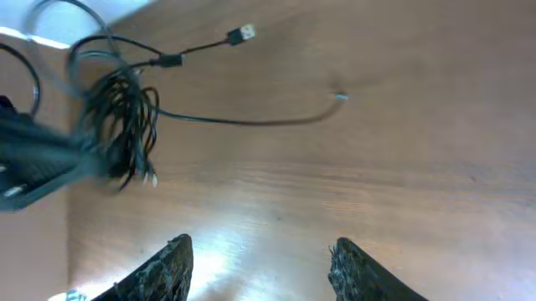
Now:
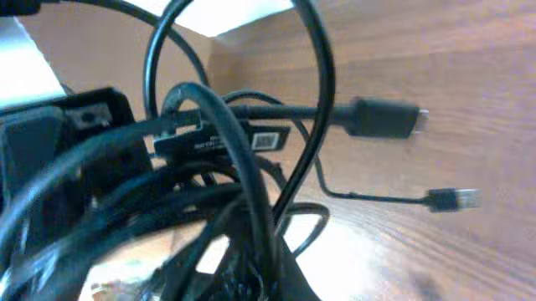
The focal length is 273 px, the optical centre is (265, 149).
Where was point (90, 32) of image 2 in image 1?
out of view
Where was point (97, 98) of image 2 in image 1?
moved
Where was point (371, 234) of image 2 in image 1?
[232, 185]
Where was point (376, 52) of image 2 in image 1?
[206, 40]
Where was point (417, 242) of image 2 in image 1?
[260, 177]
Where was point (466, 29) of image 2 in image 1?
[256, 13]
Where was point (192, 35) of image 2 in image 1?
[41, 52]
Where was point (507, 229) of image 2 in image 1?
[304, 145]
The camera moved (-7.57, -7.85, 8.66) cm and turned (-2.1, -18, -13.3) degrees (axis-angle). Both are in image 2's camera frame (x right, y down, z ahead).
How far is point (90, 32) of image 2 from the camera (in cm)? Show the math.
Match in image 1: out of view, so can't triangulate
Estimated depth ≈ 76.1 cm
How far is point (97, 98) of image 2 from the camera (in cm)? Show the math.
Match in image 1: it moved, so can't triangulate
Estimated depth ≈ 13.4 cm
